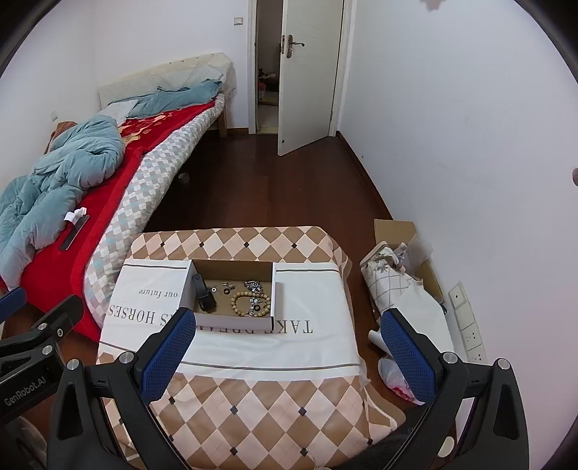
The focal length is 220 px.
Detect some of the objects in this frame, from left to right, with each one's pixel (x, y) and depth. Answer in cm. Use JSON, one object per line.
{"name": "blue pillow", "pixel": [162, 100], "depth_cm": 145.9}
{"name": "black plastic object", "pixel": [207, 302], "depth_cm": 42.5}
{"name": "open cardboard box", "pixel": [213, 272], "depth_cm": 47.2}
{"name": "silver metal jewelry", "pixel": [255, 286], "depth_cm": 47.8}
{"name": "white fabric bag", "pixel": [386, 281], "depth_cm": 79.3}
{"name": "brown cardboard box", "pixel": [394, 233], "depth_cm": 94.0}

